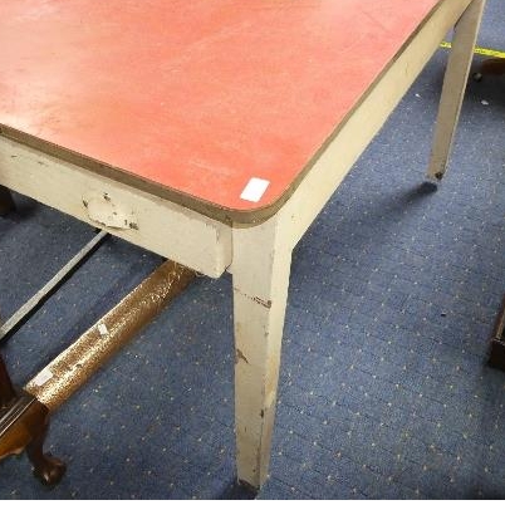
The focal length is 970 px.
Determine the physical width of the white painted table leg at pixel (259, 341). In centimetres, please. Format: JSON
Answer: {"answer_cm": 9}
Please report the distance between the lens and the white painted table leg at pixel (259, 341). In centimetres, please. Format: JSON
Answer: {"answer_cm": 200}
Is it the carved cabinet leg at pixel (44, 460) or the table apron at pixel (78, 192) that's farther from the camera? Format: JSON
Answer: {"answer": "carved cabinet leg"}
